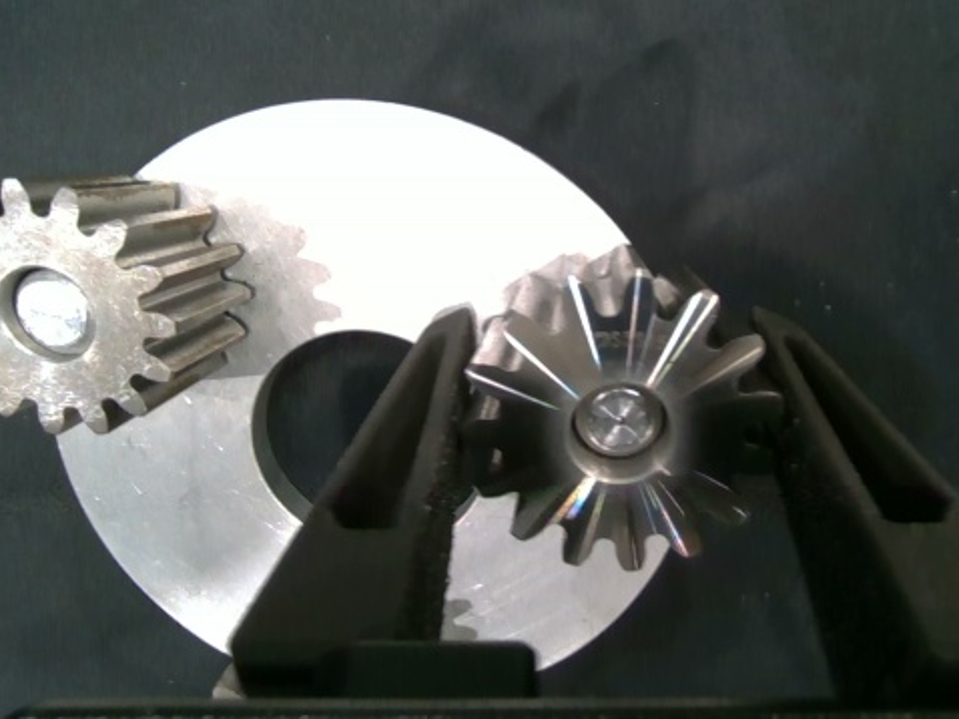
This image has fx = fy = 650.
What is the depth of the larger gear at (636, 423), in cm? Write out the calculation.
Physical span ≈ 4.4 cm
Endpoints: (481, 349), (736, 471)
Span in pixels = √((736 - 481)² + (471 - 349)²) = 283 px
Depth = focal length · physical span / span in pixels = 650 · 4.4 / 283 = 10.1 cm
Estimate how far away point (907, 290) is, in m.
0.132
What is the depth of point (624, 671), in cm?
16.3
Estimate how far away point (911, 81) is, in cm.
12.1
